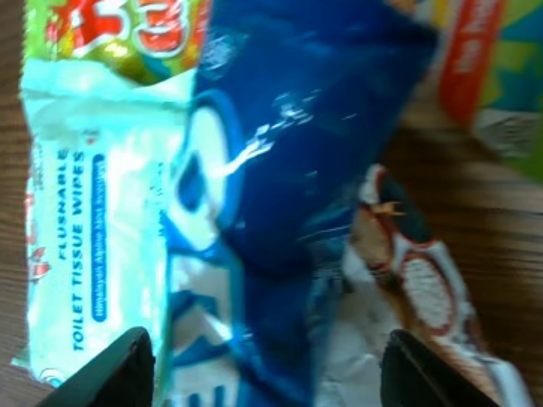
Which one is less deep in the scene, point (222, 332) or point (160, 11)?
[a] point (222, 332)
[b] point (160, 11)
[a]

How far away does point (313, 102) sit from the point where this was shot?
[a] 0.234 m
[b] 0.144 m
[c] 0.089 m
[c]

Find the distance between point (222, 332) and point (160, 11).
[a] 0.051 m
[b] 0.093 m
[b]

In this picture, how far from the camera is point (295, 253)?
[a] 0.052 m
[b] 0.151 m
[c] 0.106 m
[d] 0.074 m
[c]

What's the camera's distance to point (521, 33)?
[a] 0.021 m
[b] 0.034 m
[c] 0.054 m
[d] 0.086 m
[d]

